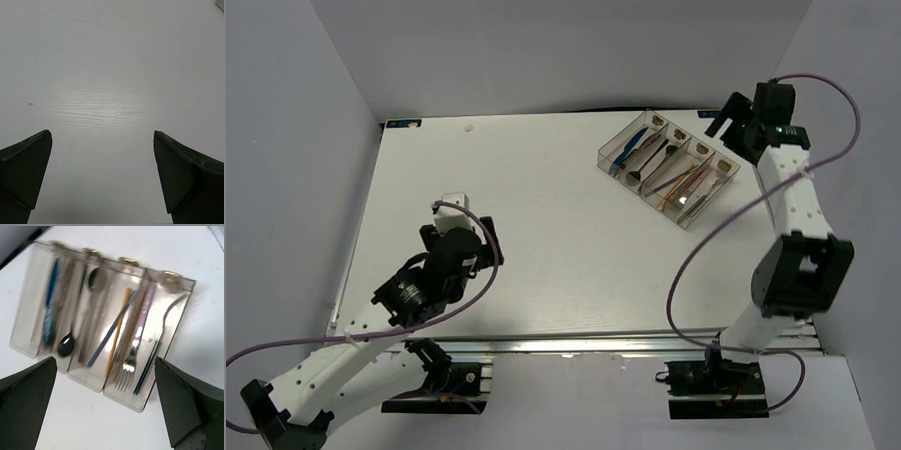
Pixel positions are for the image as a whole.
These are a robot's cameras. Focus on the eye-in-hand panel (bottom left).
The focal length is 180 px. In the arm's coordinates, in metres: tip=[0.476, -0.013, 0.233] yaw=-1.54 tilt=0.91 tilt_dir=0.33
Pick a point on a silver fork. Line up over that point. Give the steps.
Silver fork: pixel (134, 354)
Going straight down, the gripper lands at: (150, 346)
Offset right in the image ~ -0.033 m
Offset up in the image ~ -0.016 m
Image right, in the arm's axes = (cos(yaw), sin(yaw)) = (cos(-1.54), sin(-1.54)) = (0.031, -1.000)
Image up, in the arm's axes = (-sin(yaw), cos(yaw)) = (1.000, 0.031)
Move = offset right * image right + offset up * image up = -0.033 * (0.031, -1.000) + (-0.016) * (1.000, 0.031) = (-0.017, 0.033) m
Target = tip + move = (0.476, -0.013) + (-0.017, 0.033) = (0.459, 0.020) m
Length of the move = sqrt((-0.017)**2 + 0.033**2) = 0.037 m
Already lined up (within 0.02 m)? 0.037 >= 0.02, so no
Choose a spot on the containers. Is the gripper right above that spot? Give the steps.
Containers: pixel (178, 300)
Going straight down, the gripper lands at: (150, 346)
Offset right in the image ~ 0.051 m
Offset up in the image ~ 0.086 m
Image right, in the arm's axes = (cos(yaw), sin(yaw)) = (cos(-1.54), sin(-1.54)) = (0.031, -1.000)
Image up, in the arm's axes = (-sin(yaw), cos(yaw)) = (1.000, 0.031)
Move = offset right * image right + offset up * image up = 0.051 * (0.031, -1.000) + 0.086 * (1.000, 0.031) = (0.088, -0.048) m
Target = tip + move = (0.476, -0.013) + (0.088, -0.048) = (0.564, -0.061) m
Length of the move = sqrt(0.088**2 + (-0.048)**2) = 0.100 m
Lined up (within 0.02 m)? 0.100 >= 0.02, so no
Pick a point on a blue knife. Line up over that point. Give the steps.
Blue knife: pixel (50, 314)
Going straight down, the gripper lands at: (150, 346)
Offset right in the image ~ -0.232 m
Offset up in the image ~ 0.069 m
Image right, in the arm's axes = (cos(yaw), sin(yaw)) = (cos(-1.54), sin(-1.54)) = (0.031, -1.000)
Image up, in the arm's axes = (-sin(yaw), cos(yaw)) = (1.000, 0.031)
Move = offset right * image right + offset up * image up = -0.232 * (0.031, -1.000) + 0.069 * (1.000, 0.031) = (0.062, 0.234) m
Target = tip + move = (0.476, -0.013) + (0.062, 0.234) = (0.538, 0.221) m
Length of the move = sqrt(0.062**2 + 0.234**2) = 0.242 m
Already lined up (within 0.02 m)? 0.242 >= 0.02, so no
